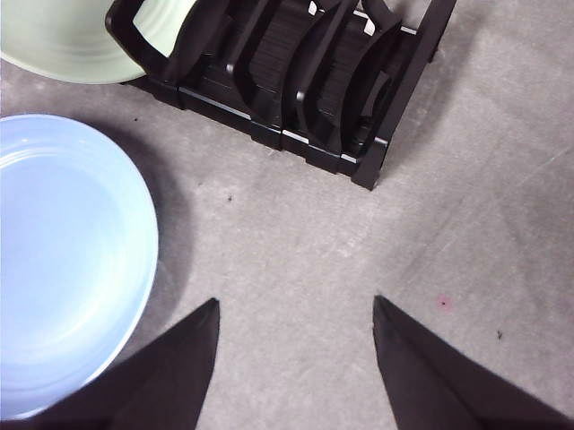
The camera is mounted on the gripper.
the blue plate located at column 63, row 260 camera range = 28.3 cm
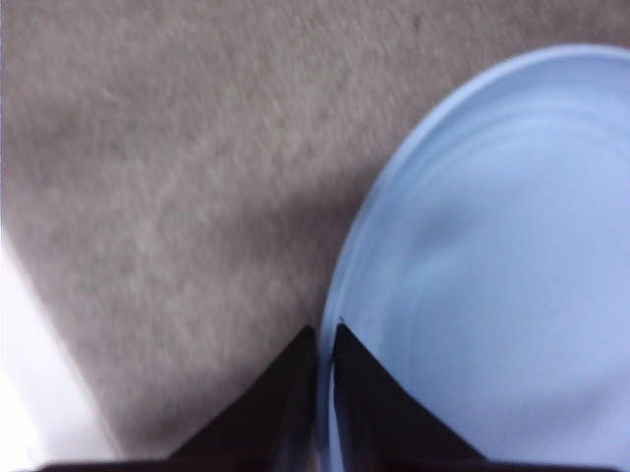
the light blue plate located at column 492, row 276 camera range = 15.9 cm
